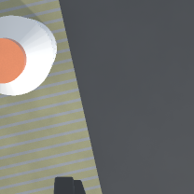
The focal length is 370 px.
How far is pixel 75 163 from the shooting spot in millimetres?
414

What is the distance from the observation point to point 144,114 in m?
0.41

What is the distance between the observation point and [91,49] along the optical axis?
39.3cm

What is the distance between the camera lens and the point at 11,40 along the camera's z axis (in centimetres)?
23.6

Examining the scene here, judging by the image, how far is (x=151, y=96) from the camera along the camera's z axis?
408 mm

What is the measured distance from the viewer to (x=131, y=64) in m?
0.40
